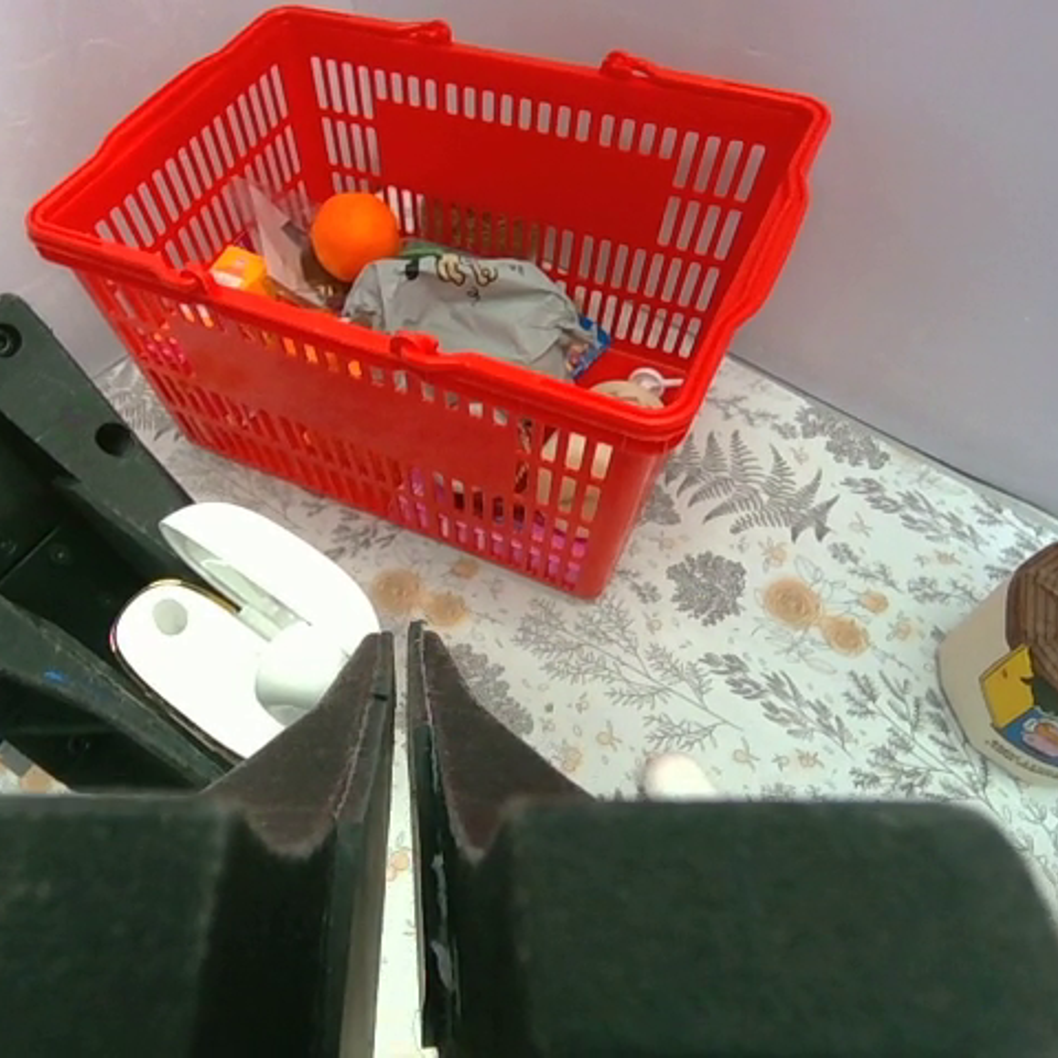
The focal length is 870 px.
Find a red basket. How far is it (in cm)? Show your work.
Location: (644, 181)
Edge pixels: (309, 488), (481, 52)
Size in pixels = √((481 − 309)² + (488 − 52)²) = 469 px
Actual size ≈ 35.6 cm
Distance from the camera = focal length × actual size ÷ size in pixels = 870 × 35.6 ÷ 469 = 66.0 cm
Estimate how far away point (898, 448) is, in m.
0.697
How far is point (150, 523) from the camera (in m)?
0.191
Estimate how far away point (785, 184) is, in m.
0.516
